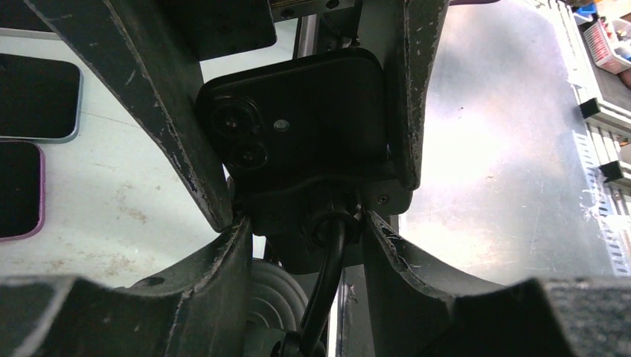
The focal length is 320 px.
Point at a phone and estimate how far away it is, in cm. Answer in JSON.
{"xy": [20, 152], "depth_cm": 22.5}
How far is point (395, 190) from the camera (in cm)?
13.6
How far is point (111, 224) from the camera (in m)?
0.24
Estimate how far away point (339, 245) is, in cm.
12.6
